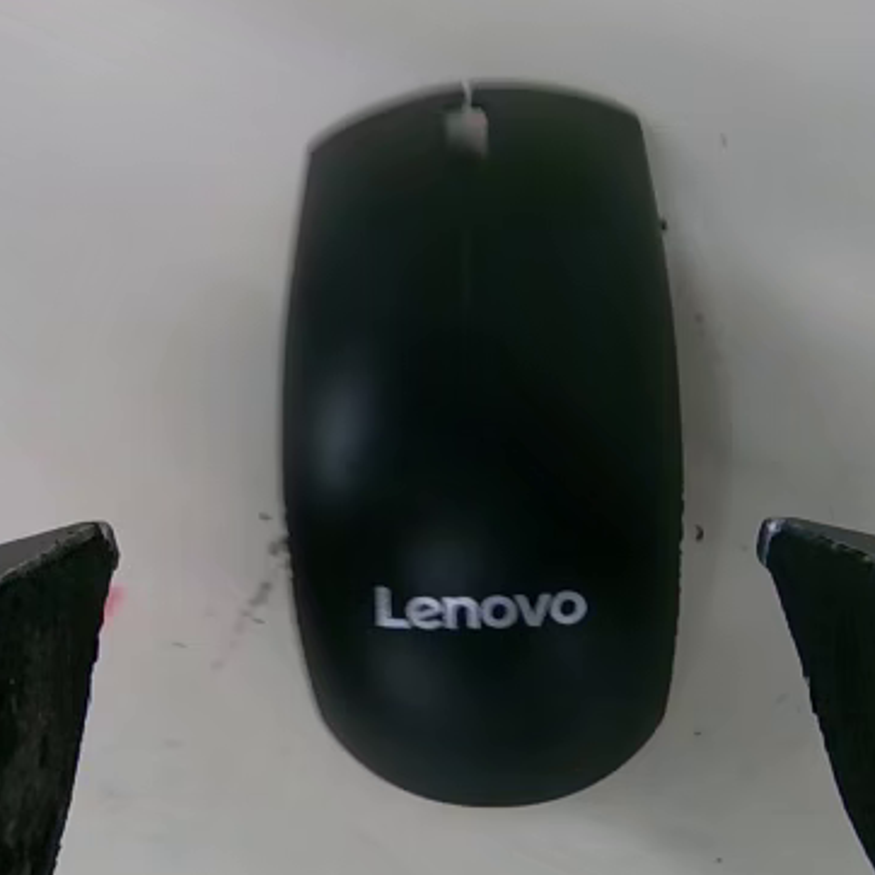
[INFO] the mouse at x=482, y=441 maximum length: 11 cm
[INFO] the mouse at x=482, y=441_width: 6 cm
